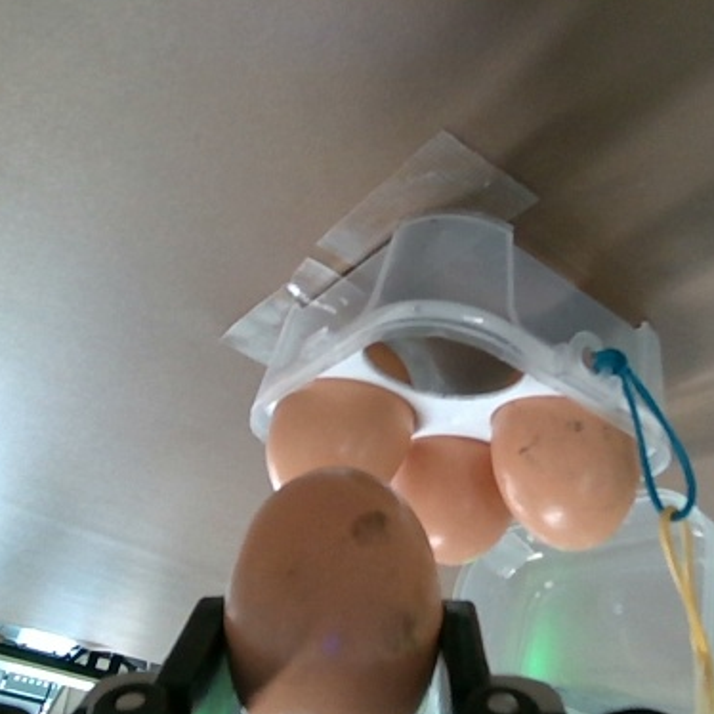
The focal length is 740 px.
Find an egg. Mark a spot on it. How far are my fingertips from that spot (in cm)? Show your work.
Where the fingertips would meet: at (339, 640), depth ≈ 16.4 cm
Egg: at (335, 613), depth ≈ 13.1 cm
Ahead = object depth - fingertip depth = 13.1 - 16.4 = -3.3 cm
Right of the fingertips ≈ 0.1 cm
Down from the fingertips ≈ -1.7 cm
Total distance = √(ahead² + right² + down²) = √((-3.3)² + 0.1² + (-1.7)²) = 3.7 cm
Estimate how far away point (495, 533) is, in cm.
23.1
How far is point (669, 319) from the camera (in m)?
0.210
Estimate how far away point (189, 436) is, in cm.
35.3
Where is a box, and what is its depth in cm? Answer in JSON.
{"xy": [441, 321], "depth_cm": 17.0}
